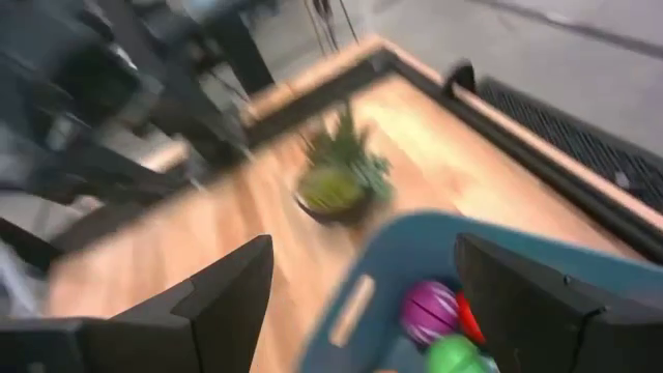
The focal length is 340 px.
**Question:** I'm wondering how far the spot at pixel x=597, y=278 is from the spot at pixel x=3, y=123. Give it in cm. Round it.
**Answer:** roughly 41 cm

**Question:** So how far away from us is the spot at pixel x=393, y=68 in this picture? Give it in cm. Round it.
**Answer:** roughly 62 cm

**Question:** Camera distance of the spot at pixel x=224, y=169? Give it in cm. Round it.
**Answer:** roughly 62 cm

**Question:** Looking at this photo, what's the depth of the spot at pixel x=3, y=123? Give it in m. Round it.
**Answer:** roughly 0.23 m

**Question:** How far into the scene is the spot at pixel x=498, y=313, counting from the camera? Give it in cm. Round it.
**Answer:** roughly 8 cm

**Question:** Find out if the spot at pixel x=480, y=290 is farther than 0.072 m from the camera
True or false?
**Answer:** true

